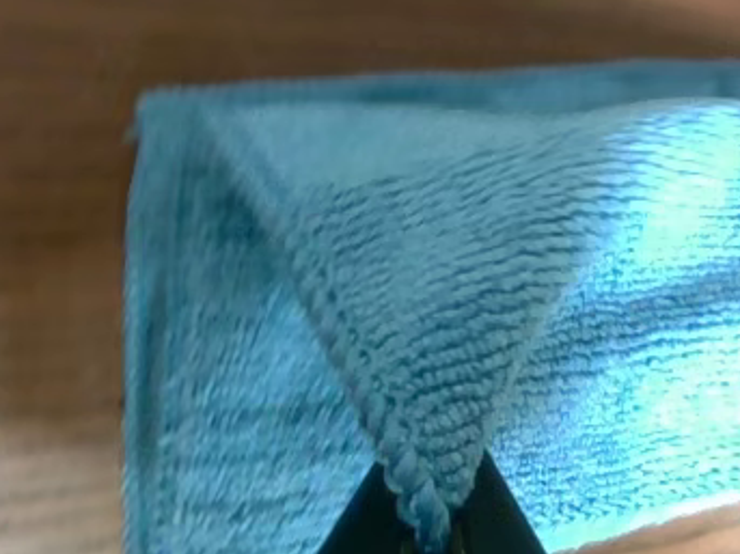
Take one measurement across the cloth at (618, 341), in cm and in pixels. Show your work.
True span ≈ 11.7 cm
Edges: (605, 66), (628, 529)
Apparent span = √((628 − 605)² + (529 − 66)²) = 464 px
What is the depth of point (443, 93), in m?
0.155
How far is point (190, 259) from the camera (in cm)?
12.9
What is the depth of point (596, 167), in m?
0.141
